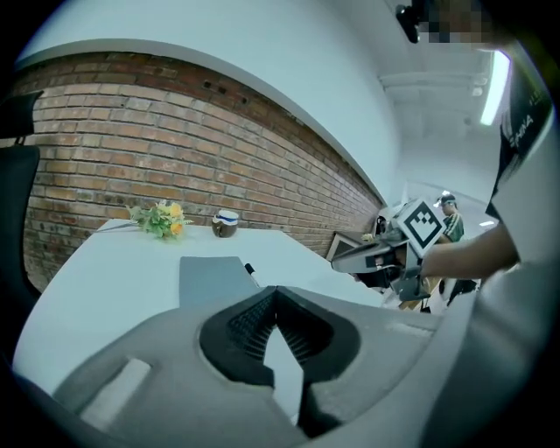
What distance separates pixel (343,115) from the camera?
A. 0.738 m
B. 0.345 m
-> A
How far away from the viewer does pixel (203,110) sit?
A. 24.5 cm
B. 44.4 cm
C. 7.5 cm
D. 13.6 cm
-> B
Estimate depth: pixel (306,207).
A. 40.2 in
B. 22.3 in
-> A
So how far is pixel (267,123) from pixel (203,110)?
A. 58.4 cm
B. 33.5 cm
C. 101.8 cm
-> B
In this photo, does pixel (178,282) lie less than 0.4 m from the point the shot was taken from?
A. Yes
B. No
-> A
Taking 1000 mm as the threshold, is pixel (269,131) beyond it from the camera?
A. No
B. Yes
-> A
